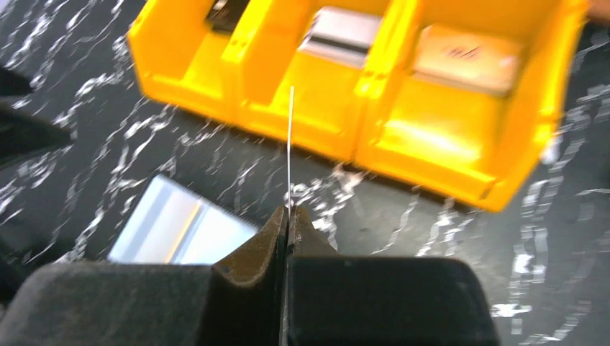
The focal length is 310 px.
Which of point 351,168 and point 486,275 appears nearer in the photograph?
point 486,275

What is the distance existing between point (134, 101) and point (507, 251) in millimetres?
421

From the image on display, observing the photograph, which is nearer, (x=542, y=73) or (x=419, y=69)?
(x=542, y=73)

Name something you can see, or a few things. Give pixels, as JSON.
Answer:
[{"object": "card", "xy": [291, 101]}]

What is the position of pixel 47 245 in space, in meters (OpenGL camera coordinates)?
(-0.290, -0.078, -0.346)

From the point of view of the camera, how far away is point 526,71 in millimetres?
262

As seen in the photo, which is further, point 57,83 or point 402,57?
point 57,83

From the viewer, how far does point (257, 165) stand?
319 mm

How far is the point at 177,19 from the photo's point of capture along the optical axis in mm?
326

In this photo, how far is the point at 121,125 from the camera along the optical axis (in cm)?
37.2

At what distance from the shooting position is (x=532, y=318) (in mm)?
235

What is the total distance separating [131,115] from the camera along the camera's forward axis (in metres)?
0.37

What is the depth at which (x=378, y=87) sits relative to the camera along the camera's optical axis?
229 millimetres

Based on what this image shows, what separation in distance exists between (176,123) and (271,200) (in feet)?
0.49

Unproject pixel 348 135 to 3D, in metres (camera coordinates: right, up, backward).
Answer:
(0.035, 0.033, -0.252)

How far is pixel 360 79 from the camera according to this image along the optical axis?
0.768 ft

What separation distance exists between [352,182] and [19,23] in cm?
55.9

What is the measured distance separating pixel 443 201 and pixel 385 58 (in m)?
0.13
